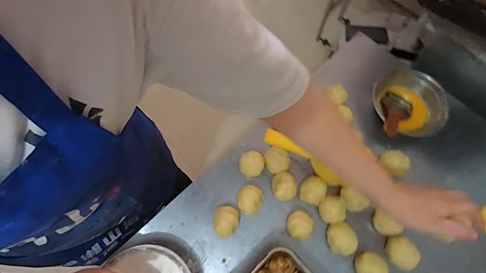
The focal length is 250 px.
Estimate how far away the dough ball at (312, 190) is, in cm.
52.9
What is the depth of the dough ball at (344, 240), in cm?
50.1
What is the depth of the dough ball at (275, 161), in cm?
55.5
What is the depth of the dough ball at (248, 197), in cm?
53.4
